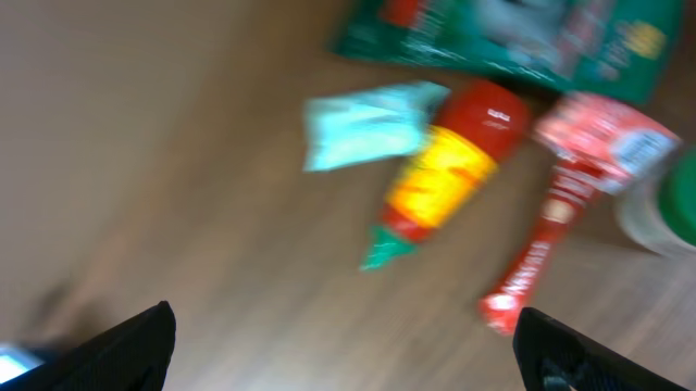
In the gripper's forward direction, the gap from the tips to the green ribbed lid at (x=678, y=189) measures 0.109 metres.
Aligning the TCP with the green ribbed lid at (x=678, y=189) requires a shift to the right.
